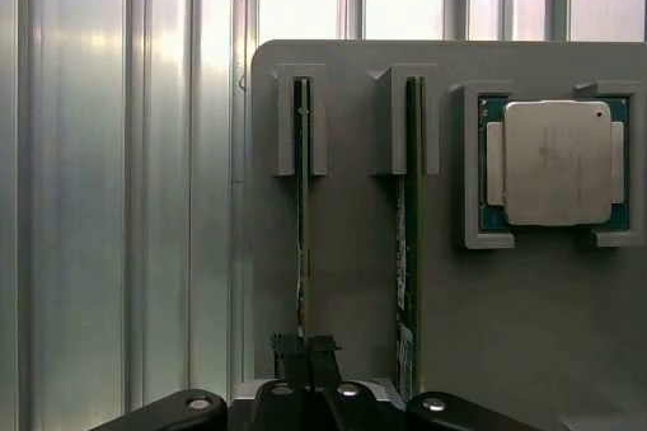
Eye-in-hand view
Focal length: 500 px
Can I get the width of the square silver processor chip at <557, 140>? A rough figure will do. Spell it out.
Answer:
Four centimetres
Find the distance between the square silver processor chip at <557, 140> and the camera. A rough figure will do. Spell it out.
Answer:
Seventeen centimetres
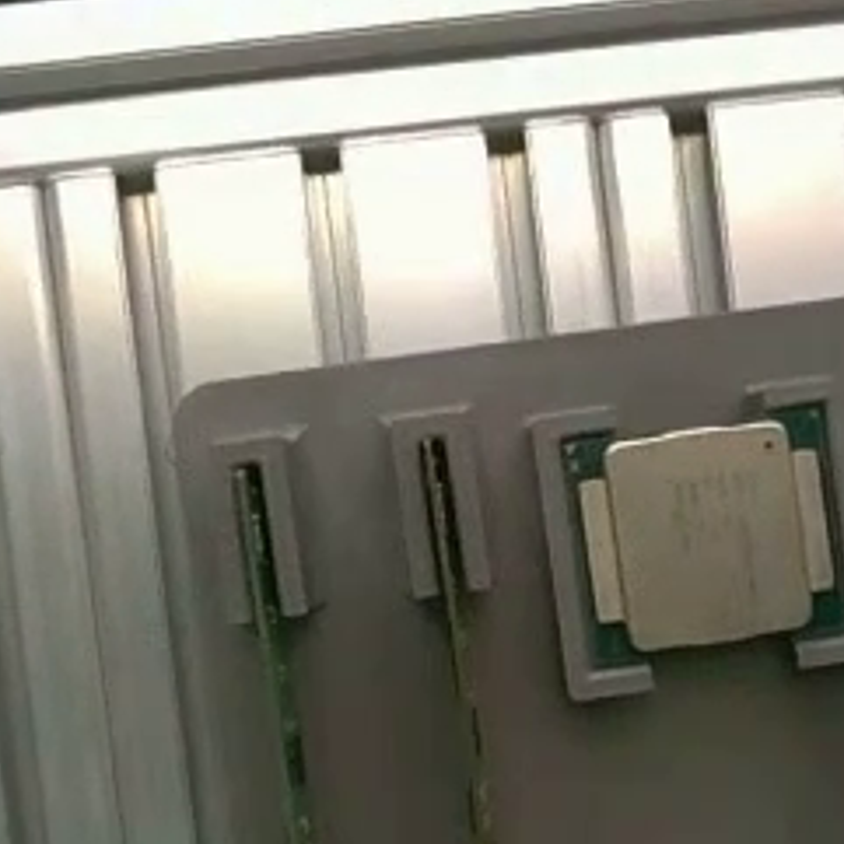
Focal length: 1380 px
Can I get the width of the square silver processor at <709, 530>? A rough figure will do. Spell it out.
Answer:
Four centimetres
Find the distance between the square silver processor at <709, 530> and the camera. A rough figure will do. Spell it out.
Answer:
Twenty-eight centimetres
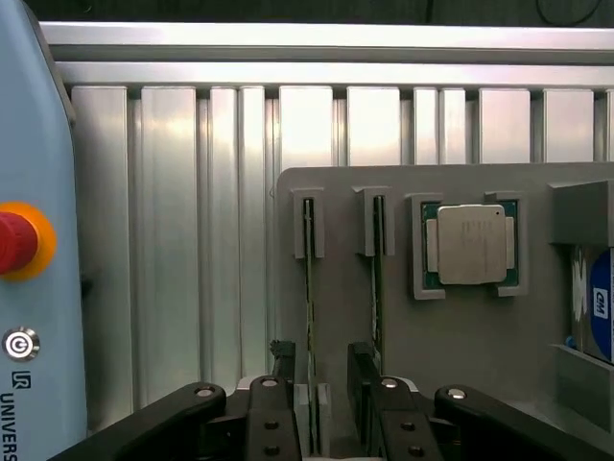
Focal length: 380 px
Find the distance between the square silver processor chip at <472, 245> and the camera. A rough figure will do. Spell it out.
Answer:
Twenty centimetres
